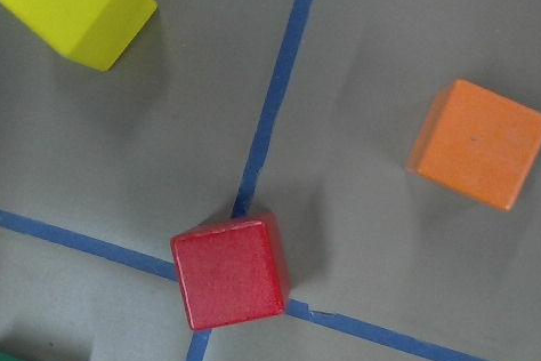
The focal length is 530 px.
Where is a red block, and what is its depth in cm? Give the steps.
Location: (229, 263)
Edge pixels: (221, 223), (242, 321)
Size in pixels = sqrt((242 - 221)^2 + (321 - 223)^2) = 100 px
Physical size ≈ 5.0 cm
Depth = focal length * physical size / size in pixels = 530 * 5.0 / 100 = 26.5 cm
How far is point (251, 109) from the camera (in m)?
0.30
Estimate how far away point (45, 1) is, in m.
0.26
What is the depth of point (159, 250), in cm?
31.4
